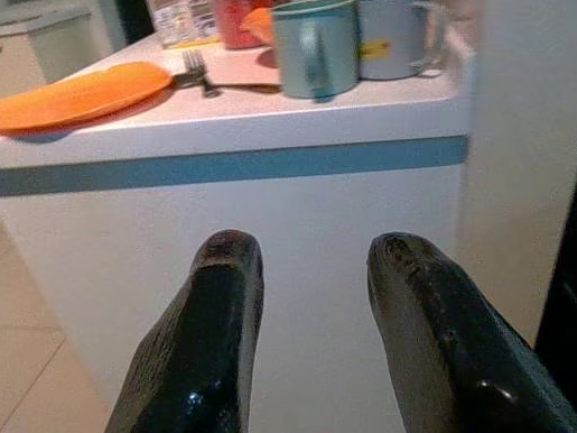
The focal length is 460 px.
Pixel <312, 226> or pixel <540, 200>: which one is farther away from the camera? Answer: Pixel <312, 226>.
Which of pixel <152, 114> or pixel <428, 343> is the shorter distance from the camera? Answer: Pixel <428, 343>.
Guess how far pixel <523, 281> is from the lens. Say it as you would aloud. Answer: Forty-nine centimetres.
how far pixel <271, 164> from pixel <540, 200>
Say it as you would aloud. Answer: Twenty-six centimetres.
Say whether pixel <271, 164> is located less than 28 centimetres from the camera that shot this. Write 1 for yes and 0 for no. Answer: 0
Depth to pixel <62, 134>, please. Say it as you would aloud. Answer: Forty-six centimetres.
